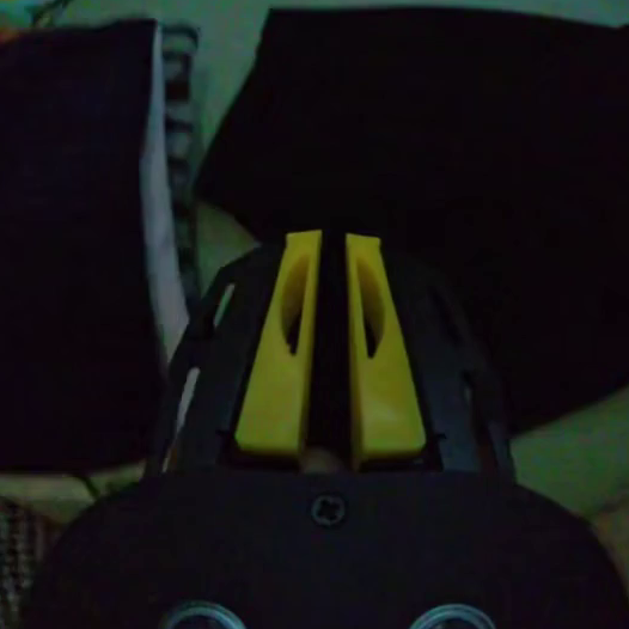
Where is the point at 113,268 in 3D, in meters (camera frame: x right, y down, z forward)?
(-0.141, -0.027, 0.209)

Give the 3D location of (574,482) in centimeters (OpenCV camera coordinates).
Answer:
(23.2, 16.6, 23.3)

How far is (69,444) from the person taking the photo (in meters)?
0.191

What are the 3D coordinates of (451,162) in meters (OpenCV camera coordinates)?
(0.141, -0.154, 0.302)

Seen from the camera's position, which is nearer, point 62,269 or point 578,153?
point 62,269

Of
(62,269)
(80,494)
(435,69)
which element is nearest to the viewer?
(62,269)

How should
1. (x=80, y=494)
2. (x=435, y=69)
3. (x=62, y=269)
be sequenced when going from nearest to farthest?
(x=62, y=269) → (x=80, y=494) → (x=435, y=69)

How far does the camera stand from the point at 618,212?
10.39 inches

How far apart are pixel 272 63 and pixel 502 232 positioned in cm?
31.8

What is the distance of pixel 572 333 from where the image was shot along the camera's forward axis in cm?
25.7

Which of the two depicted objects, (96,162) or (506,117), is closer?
(96,162)

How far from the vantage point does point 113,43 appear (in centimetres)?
19.6

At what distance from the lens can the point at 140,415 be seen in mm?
219

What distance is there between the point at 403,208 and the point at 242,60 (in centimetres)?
30.4

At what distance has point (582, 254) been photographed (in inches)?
10.55

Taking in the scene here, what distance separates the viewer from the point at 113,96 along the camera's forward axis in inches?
7.89

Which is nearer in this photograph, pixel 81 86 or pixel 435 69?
pixel 81 86

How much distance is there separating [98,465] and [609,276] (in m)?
0.485

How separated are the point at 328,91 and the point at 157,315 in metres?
0.294

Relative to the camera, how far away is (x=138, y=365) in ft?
0.725

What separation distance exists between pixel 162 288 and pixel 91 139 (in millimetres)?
126

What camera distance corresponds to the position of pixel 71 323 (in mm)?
190

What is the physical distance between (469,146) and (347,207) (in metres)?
0.153
